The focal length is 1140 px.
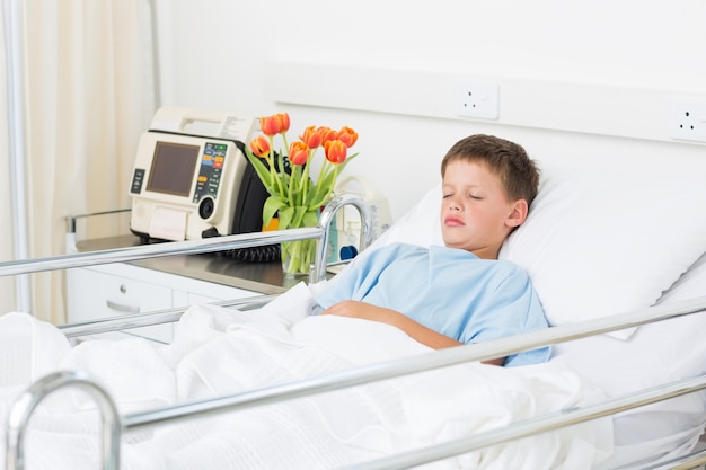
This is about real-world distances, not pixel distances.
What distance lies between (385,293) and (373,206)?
0.61 metres

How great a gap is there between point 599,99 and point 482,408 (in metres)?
1.10

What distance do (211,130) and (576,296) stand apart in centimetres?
165

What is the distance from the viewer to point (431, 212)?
2.42 meters

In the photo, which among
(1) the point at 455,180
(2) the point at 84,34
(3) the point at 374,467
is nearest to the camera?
(3) the point at 374,467

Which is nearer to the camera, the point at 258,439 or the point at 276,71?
the point at 258,439

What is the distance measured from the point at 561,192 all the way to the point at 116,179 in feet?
5.18

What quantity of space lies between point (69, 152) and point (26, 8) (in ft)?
1.34

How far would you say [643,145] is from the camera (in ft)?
8.06

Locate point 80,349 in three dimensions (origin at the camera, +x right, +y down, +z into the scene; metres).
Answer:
(-0.44, 0.19, 1.85)

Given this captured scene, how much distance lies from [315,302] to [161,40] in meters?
1.48

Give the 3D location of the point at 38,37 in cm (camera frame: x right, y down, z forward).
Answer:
(-85, -53, 308)

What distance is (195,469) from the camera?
1513 mm

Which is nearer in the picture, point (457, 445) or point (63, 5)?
point (457, 445)

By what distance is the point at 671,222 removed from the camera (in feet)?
6.62

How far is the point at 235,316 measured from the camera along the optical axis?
6.93 feet

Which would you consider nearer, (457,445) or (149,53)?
(457,445)

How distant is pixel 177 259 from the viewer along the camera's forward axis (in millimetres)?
2906

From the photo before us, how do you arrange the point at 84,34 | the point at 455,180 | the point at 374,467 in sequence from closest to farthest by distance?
1. the point at 374,467
2. the point at 455,180
3. the point at 84,34

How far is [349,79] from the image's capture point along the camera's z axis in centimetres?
295

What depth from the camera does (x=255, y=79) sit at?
10.7 ft

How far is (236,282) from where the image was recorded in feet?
8.80

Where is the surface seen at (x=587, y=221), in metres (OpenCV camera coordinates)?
(0.43, -0.03, 2.11)
